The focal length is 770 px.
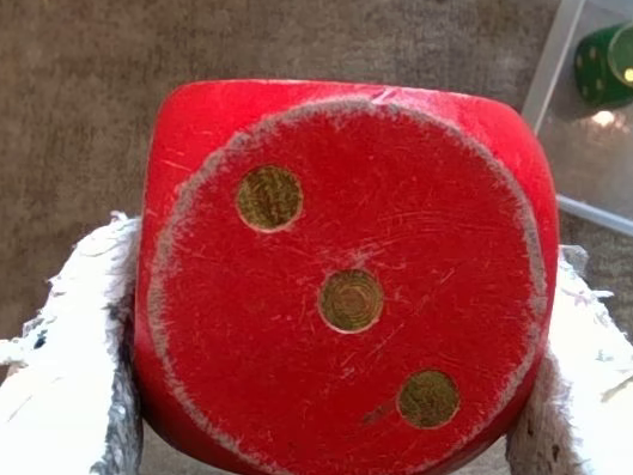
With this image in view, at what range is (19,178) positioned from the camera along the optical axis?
54.6 cm

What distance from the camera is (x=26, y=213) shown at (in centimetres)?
54.6

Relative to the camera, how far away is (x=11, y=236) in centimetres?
54.4

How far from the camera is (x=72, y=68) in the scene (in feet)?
1.812

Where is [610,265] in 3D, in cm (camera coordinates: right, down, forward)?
(21.3, 2.1, 58.4)

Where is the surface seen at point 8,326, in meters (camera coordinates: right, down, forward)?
(-0.227, 0.065, 0.542)

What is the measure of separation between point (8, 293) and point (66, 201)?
0.261 ft

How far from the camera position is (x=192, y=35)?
22.08 inches

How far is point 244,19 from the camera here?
56.5 cm

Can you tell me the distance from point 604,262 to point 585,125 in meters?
0.101

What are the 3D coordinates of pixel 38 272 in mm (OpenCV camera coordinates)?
(-204, 25, 545)

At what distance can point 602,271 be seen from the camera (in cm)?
58.1

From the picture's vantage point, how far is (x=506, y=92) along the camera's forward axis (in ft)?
1.894

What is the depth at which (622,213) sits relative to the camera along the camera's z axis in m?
0.584
